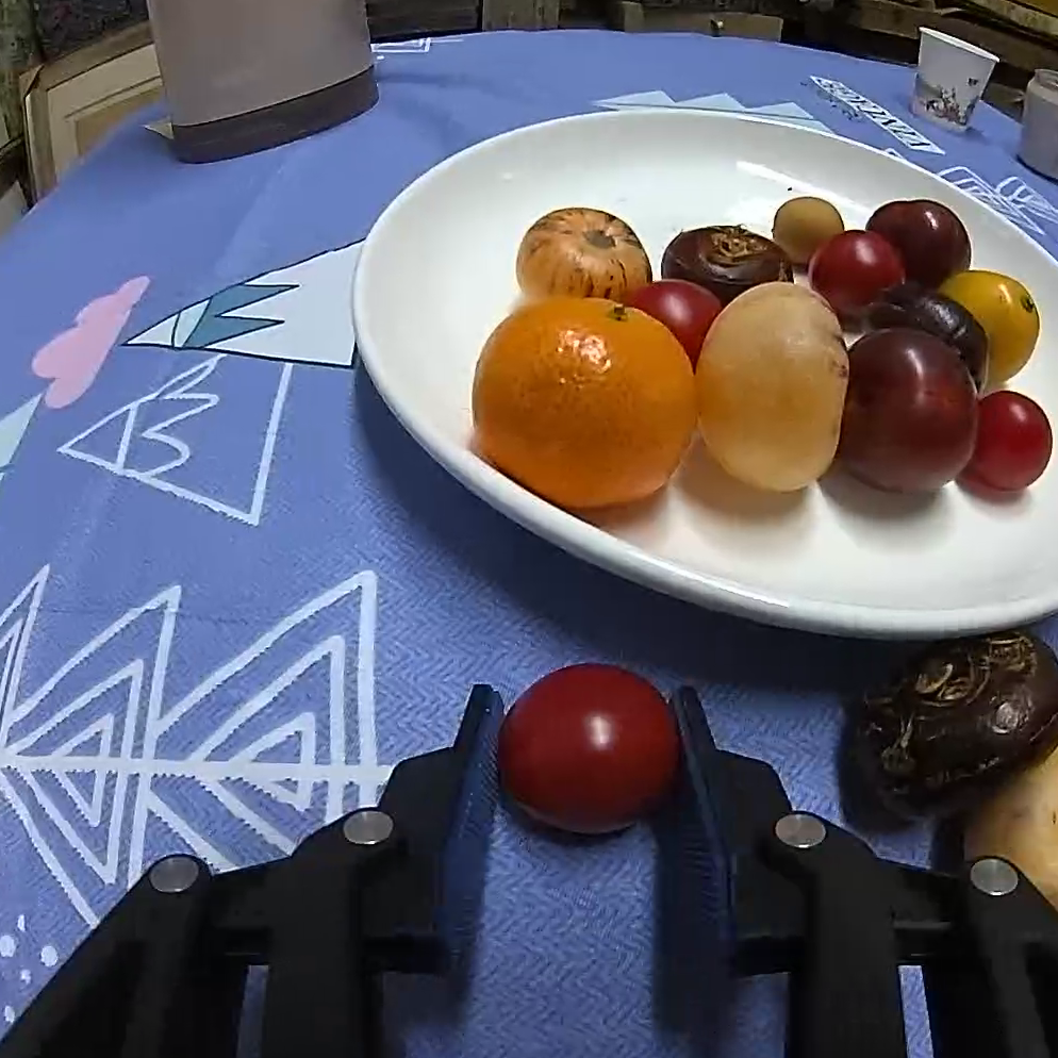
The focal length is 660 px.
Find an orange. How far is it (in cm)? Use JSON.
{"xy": [585, 390], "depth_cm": 11.9}
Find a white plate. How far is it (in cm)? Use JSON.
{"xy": [835, 558], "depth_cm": 14.6}
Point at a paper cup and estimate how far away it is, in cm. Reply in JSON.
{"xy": [953, 72], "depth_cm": 37.3}
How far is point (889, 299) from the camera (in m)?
0.158
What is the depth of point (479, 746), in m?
0.099
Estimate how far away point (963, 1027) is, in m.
0.048
